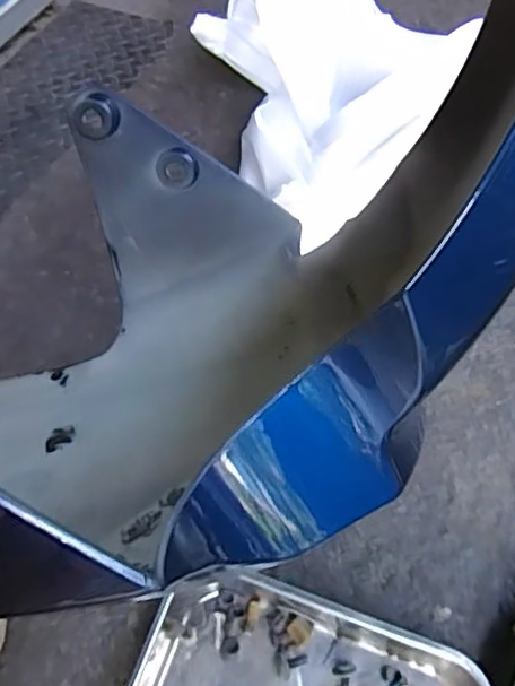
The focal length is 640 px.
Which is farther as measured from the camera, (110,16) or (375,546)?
(110,16)

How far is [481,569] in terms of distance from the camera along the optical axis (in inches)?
20.66

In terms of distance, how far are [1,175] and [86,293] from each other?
0.213m

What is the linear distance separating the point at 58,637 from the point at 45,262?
0.347m

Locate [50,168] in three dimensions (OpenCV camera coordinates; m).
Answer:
(-0.243, -0.207, 0.744)

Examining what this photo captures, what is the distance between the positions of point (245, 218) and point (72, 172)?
1.566 ft

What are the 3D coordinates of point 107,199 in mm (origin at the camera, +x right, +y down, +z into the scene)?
(-79, -78, 337)

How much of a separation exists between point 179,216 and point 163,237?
0.58 inches

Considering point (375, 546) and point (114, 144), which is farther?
point (375, 546)

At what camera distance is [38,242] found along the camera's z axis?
0.706 meters

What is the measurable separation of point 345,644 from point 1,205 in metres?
0.561

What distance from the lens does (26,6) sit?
32.83 inches

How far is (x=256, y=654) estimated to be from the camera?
1.641 ft

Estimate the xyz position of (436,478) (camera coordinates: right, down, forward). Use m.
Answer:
(0.155, 0.112, 0.569)

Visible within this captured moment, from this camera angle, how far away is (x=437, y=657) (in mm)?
471

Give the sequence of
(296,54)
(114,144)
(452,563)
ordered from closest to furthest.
1. (114,144)
2. (452,563)
3. (296,54)

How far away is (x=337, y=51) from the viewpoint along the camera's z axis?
79.5cm

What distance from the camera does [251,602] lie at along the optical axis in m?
0.510

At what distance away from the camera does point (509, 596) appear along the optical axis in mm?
514

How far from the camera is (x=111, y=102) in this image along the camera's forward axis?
1.032 feet

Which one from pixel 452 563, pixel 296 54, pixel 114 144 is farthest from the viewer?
pixel 296 54

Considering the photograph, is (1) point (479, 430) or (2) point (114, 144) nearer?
(2) point (114, 144)

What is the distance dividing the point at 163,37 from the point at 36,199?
12.15 inches
